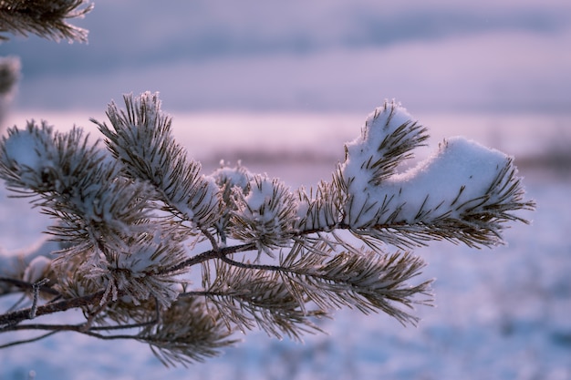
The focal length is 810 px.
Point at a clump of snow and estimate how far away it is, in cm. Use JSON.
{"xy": [420, 183], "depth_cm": 76.4}
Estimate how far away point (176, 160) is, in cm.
75.6
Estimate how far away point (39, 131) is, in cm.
66.9
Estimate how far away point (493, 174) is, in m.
0.743
